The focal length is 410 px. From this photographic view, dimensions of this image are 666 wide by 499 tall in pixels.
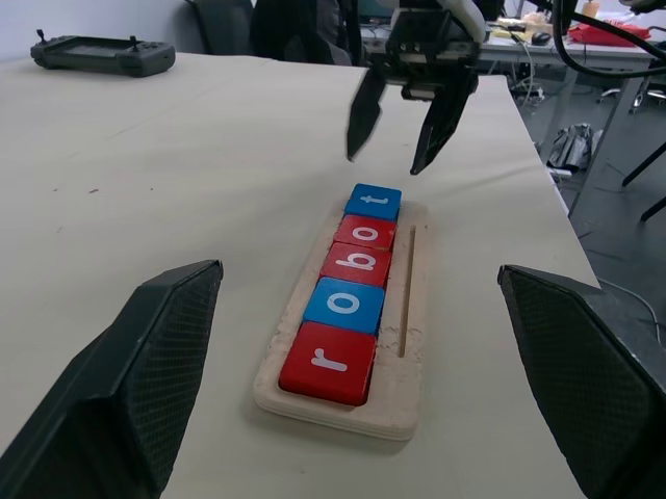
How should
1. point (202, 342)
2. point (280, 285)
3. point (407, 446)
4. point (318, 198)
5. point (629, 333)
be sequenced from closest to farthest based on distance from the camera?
point (629, 333) < point (202, 342) < point (407, 446) < point (280, 285) < point (318, 198)

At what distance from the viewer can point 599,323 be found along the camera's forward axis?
6.7 cm

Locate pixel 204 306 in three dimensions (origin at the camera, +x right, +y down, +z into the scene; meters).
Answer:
(-0.029, 0.012, 0.091)

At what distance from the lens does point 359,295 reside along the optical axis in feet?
0.662

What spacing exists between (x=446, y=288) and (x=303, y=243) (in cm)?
9.4

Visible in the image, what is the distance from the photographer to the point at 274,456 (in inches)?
5.93

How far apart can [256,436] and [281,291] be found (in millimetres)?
87

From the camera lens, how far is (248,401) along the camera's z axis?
17.0 centimetres

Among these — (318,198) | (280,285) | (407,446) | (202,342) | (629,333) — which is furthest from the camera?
(318,198)

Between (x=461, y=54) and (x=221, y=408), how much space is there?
24.9 centimetres

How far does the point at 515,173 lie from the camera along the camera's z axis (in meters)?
0.375

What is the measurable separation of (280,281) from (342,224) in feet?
0.187

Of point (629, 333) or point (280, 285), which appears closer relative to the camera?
point (629, 333)

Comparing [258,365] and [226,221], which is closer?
[258,365]

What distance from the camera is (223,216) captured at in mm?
290

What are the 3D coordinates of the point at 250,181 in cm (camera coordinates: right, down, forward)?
(-6.8, -5.8, 33.7)

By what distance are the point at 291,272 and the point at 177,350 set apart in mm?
170

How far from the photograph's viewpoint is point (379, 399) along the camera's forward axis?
161mm

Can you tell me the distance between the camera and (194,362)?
83 mm

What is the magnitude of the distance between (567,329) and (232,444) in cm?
12.7

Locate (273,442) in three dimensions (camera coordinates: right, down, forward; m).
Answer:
(-0.023, 0.072, 0.156)

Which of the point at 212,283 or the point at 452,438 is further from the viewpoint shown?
the point at 452,438

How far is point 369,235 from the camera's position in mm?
251
